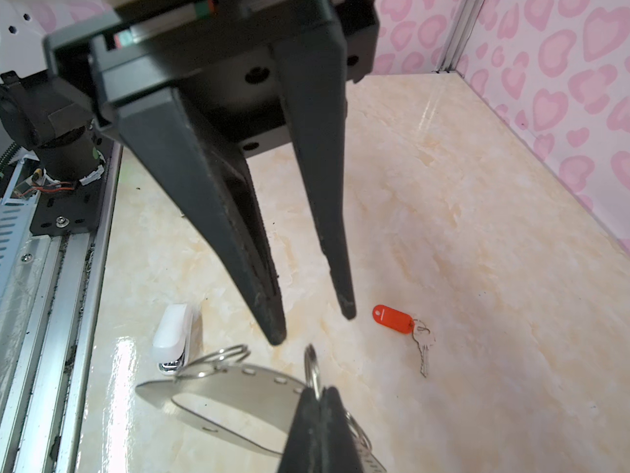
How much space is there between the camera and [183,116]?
0.090 metres

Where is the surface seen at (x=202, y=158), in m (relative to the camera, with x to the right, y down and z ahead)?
(-0.032, -0.021, 0.093)

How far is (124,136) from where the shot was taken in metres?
0.090

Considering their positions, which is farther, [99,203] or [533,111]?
[533,111]

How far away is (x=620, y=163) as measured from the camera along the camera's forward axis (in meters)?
0.502

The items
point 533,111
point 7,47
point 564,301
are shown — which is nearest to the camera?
point 7,47

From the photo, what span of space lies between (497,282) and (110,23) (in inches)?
18.23

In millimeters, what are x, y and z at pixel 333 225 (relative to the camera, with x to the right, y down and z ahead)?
(6, -3, 100)

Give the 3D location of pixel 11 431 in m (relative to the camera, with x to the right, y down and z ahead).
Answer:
(-0.260, 0.155, 0.291)

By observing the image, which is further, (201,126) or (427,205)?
(427,205)

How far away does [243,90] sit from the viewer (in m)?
0.103

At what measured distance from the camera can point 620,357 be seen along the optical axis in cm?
38.7

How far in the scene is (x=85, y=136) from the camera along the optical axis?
41.4cm

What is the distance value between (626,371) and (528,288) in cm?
12.3

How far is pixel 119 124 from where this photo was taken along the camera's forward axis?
0.090 m

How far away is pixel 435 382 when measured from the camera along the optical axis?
1.145 ft

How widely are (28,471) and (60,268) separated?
19.2cm

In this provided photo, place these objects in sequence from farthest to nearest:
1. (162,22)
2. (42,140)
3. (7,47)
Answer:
1. (42,140)
2. (7,47)
3. (162,22)

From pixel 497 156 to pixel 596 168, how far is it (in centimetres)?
14.8

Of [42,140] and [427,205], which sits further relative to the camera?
[427,205]

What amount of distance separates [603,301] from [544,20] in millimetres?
473

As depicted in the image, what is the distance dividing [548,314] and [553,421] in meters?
0.119

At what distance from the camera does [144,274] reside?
1.268 feet
